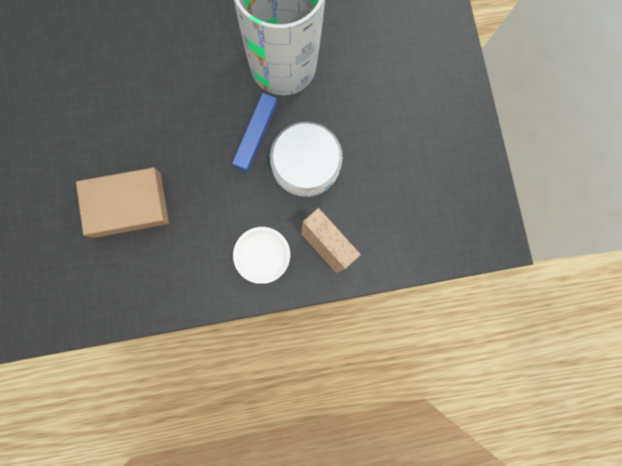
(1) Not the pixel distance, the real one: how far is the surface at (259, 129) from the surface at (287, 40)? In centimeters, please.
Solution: 12.9 centimetres
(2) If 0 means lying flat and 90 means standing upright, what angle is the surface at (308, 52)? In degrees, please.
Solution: 89°
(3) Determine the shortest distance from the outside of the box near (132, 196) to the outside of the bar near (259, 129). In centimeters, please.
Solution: 8.9 centimetres
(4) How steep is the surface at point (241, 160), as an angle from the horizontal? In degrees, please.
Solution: 0°
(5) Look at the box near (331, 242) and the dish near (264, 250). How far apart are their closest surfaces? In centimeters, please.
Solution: 2.1 centimetres
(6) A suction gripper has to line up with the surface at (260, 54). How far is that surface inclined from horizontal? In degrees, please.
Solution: 89°
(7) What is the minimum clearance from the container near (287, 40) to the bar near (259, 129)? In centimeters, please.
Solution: 1.0 centimetres
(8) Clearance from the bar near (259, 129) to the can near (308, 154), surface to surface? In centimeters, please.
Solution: 1.9 centimetres
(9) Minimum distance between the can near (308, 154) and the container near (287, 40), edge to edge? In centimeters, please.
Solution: 4.8 centimetres
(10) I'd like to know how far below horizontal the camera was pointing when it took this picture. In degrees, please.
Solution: 82°
